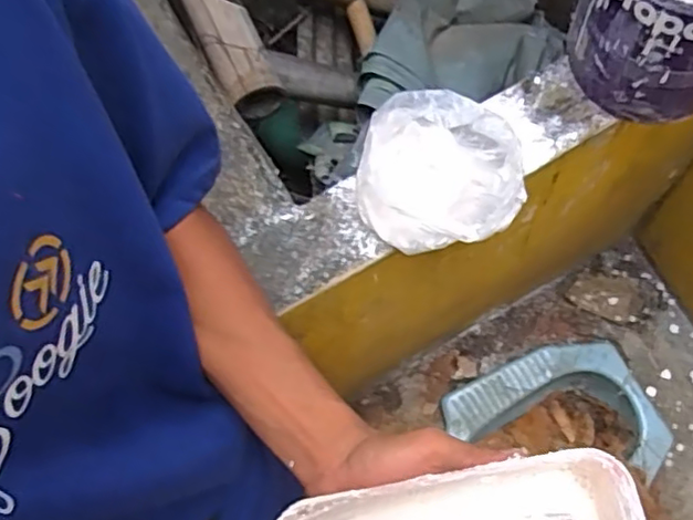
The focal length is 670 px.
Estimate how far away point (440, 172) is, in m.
0.616
